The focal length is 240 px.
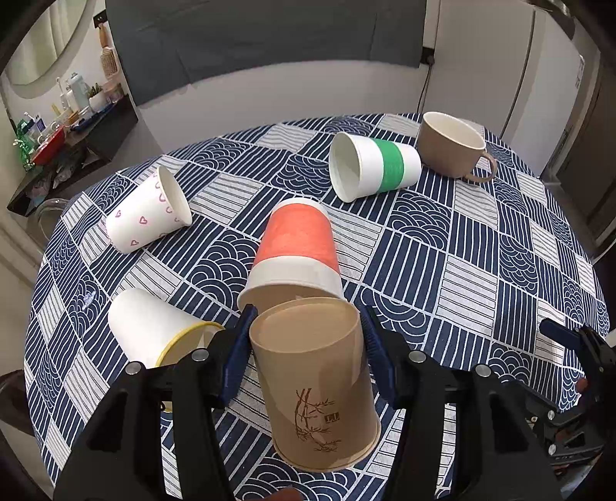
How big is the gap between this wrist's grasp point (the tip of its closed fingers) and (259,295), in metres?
0.030

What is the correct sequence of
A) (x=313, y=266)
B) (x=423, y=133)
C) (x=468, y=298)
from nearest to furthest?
(x=313, y=266) < (x=468, y=298) < (x=423, y=133)

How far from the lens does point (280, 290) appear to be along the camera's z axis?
13.4 centimetres

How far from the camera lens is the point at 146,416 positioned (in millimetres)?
48

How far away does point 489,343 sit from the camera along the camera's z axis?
0.167m

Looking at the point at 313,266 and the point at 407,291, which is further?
the point at 407,291

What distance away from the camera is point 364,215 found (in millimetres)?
253

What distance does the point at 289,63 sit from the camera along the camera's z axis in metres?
0.657

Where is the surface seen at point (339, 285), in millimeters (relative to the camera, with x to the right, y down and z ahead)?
(21, 22, 150)

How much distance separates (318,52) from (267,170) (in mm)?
706

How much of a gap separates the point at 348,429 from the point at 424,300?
5.93 inches

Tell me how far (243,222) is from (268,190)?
54 mm

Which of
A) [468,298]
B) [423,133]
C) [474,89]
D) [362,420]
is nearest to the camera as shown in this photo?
[362,420]

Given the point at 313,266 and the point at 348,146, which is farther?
the point at 348,146

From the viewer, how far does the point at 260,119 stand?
83.6 cm

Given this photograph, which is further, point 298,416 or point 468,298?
point 468,298

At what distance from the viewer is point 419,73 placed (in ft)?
2.421

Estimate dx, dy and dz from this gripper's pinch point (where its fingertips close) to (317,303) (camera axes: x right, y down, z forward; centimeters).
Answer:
(0.5, -0.9, -1.6)

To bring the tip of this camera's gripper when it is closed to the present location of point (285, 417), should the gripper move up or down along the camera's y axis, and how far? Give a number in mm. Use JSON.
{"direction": "down", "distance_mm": 35}

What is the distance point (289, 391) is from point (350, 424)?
1.26 inches

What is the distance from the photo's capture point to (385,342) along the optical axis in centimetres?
8.4

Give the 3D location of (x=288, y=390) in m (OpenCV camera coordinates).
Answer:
(-0.007, 0.054, 0.080)

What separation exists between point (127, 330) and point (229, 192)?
7.99 inches

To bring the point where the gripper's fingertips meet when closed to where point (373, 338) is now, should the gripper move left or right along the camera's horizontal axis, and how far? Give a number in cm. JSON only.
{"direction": "right", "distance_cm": 2.7}

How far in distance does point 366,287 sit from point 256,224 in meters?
0.130

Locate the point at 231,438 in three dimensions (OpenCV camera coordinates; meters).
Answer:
(-0.059, 0.146, 0.136)

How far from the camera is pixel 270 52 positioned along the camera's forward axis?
60.5cm
